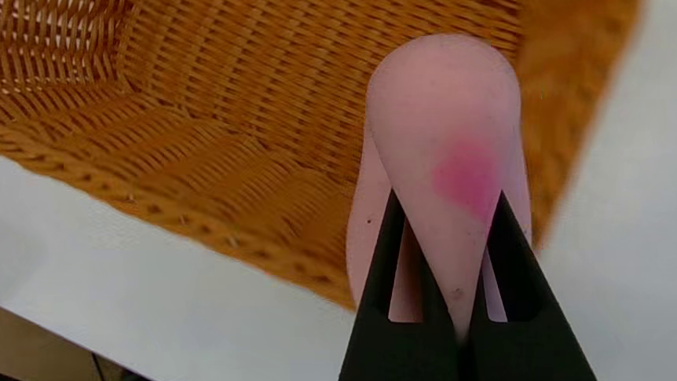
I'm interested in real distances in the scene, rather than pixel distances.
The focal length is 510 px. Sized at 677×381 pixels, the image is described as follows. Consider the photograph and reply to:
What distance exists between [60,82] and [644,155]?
31.6 cm

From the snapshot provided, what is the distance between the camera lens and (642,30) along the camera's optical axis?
0.841 ft

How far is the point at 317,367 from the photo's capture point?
0.976ft

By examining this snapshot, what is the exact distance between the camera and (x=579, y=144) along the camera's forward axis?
0.180m

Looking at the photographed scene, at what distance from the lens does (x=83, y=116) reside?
0.876 ft

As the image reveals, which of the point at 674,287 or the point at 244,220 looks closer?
the point at 244,220

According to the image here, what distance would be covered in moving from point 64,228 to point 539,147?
29.2cm

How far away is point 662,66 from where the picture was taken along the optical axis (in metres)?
0.254

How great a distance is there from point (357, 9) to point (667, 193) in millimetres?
198

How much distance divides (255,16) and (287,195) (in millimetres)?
119

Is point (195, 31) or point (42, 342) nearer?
point (195, 31)

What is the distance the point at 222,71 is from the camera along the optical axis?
12.11 inches

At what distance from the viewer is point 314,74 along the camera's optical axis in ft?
0.971

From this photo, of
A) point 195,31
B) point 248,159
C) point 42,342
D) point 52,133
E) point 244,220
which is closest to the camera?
point 244,220

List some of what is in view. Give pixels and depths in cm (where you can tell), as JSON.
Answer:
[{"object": "peach", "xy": [448, 133]}, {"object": "basket", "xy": [201, 71], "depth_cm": 31.1}]

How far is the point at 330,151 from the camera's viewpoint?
0.961ft

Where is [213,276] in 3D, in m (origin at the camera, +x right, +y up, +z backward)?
(-0.074, -0.051, -0.315)

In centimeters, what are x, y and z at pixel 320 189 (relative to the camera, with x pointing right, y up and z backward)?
(-0.9, 0.1, -27.1)
